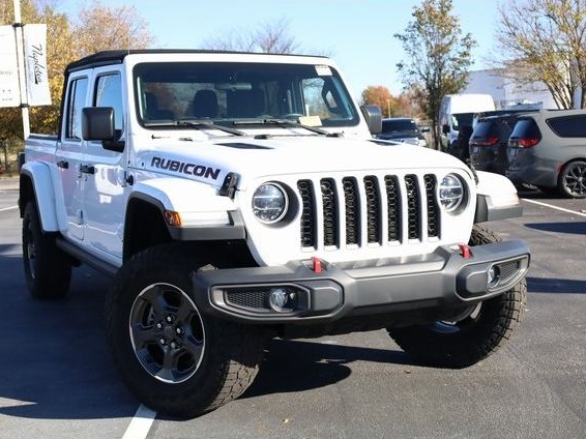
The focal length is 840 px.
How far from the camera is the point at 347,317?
4150 mm

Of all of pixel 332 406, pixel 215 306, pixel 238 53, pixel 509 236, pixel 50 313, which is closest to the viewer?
pixel 215 306

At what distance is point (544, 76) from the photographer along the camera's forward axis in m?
33.8

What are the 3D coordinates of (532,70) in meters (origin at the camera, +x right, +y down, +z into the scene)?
(9.93, -6.16, 34.83)

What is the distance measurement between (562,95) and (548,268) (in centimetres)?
2845

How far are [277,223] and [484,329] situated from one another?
1.63 meters

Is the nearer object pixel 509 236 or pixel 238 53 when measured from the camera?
pixel 238 53

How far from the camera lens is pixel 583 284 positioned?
309 inches

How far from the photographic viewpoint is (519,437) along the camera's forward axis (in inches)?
163

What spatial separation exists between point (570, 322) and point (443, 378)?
5.73ft

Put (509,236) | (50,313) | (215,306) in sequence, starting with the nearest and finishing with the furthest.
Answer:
1. (215,306)
2. (50,313)
3. (509,236)

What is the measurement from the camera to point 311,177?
4.26m

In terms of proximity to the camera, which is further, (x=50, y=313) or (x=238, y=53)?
(x=50, y=313)

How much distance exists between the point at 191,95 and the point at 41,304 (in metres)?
3.01

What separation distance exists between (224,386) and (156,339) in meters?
0.56

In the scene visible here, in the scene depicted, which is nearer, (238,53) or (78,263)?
(238,53)

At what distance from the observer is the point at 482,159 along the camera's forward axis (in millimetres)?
17782

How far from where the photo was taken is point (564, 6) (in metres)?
32.4

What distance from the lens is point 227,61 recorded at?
234 inches

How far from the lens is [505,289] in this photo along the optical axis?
4.56m

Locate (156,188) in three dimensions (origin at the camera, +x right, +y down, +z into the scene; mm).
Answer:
(-710, -159, 4370)

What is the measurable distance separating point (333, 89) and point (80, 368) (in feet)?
8.80

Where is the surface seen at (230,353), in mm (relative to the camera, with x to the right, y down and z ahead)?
(-310, 664, 4153)
